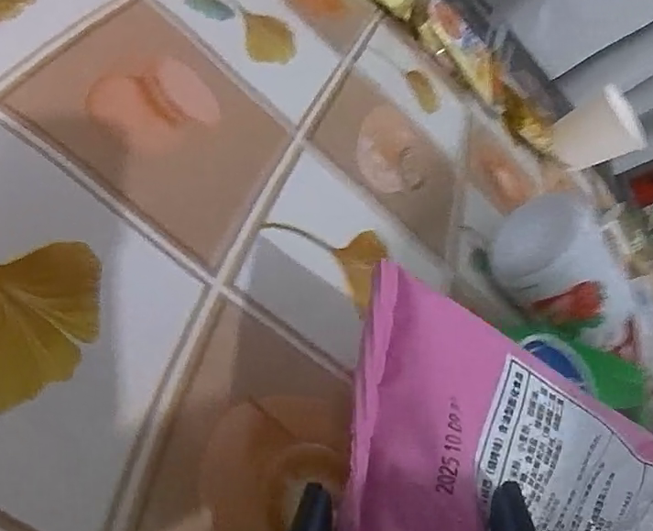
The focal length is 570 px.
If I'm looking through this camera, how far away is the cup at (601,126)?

475 millimetres

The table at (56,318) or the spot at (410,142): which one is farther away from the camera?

the spot at (410,142)

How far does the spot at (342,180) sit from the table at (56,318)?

146 millimetres

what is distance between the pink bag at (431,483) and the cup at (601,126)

469 millimetres

